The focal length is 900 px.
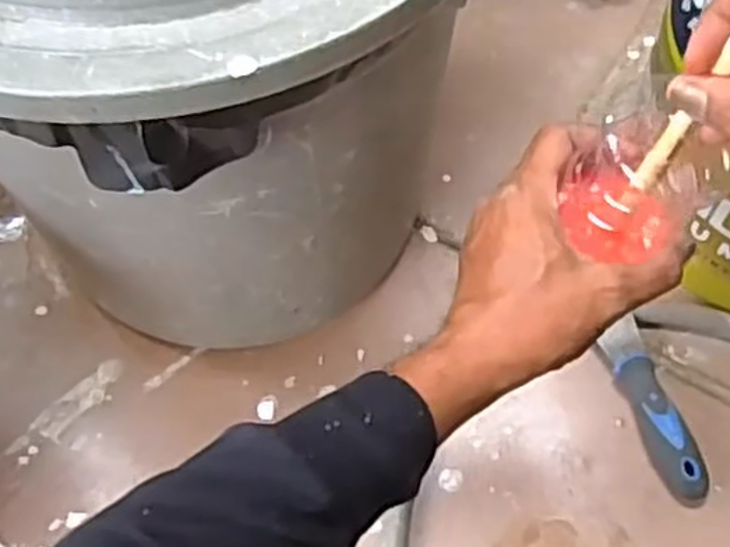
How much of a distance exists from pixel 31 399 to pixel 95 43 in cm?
42.7

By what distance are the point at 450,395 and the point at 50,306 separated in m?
0.46

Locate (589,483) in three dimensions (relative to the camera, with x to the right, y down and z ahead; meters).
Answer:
(0.166, 0.153, 0.704)

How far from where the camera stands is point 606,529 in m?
0.69

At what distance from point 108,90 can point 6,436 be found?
446 millimetres

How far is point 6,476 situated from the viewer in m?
0.70

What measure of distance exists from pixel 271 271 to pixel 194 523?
287 mm

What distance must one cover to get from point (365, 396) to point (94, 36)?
203 millimetres

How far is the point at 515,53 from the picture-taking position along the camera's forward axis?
0.90 metres

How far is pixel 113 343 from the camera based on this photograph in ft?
2.46

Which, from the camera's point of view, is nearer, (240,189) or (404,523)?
(240,189)

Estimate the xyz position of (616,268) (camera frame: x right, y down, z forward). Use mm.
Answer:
(122, -4, 449)

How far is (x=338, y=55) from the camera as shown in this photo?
396 millimetres

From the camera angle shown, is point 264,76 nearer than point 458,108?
Yes

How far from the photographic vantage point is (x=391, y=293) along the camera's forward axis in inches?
30.11

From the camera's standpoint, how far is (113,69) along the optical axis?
1.240ft

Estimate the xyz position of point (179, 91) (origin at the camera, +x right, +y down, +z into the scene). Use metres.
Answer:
(-0.079, -0.078, 0.372)

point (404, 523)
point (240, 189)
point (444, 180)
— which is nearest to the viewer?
point (240, 189)

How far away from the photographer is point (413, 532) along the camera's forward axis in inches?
27.00

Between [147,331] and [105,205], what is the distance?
9.36 inches

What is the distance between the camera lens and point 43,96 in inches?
14.62

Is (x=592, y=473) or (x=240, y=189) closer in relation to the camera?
(x=240, y=189)

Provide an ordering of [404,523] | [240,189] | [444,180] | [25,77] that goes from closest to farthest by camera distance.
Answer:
[25,77] < [240,189] < [404,523] < [444,180]
